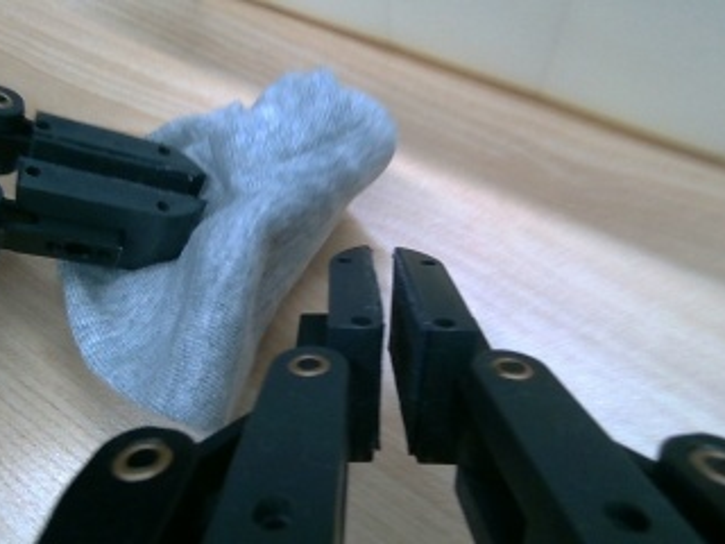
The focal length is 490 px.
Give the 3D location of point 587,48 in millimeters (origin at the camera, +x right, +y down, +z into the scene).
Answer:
(65, -64, 143)

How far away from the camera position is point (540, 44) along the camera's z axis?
15.0cm

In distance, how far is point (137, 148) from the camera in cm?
12.0

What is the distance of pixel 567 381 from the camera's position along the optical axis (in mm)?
124

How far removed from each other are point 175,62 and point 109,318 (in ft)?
0.393

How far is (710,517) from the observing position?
0.166 feet

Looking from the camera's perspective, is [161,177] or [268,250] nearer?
[268,250]

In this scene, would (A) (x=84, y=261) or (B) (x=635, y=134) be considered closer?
(A) (x=84, y=261)

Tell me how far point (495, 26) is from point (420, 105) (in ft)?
0.110

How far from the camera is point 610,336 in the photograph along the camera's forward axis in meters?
0.129

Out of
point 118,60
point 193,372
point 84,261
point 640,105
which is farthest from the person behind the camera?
point 118,60

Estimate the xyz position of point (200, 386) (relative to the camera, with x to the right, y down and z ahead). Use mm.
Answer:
(-30, 21, 90)

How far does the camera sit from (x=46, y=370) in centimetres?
12.8

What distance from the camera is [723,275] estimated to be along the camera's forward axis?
0.137 m

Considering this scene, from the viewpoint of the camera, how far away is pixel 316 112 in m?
0.097

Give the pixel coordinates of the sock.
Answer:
[248, 227]

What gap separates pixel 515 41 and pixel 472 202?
0.052 metres

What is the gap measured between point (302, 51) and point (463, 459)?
0.167 meters
